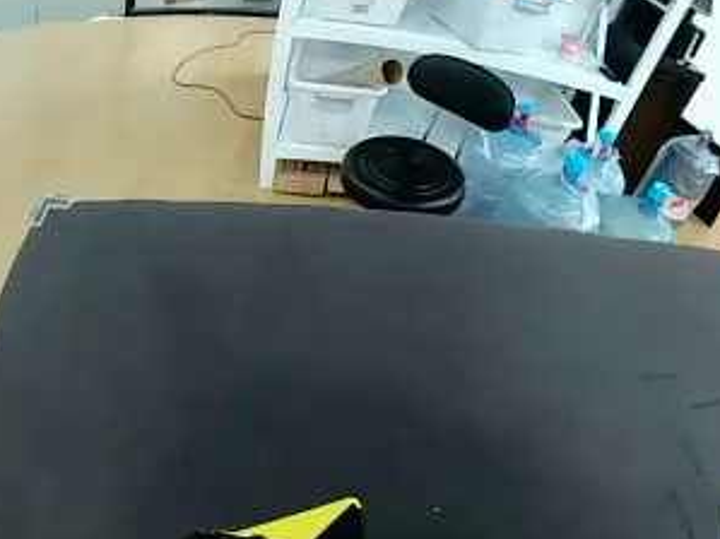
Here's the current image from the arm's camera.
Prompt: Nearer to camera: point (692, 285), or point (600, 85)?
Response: point (692, 285)

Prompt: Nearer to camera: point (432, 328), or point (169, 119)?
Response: point (432, 328)

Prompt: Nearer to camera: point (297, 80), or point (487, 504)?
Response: point (487, 504)

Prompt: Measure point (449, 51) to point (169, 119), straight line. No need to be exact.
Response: 1.2 m

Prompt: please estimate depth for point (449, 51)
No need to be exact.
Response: 1.4 m

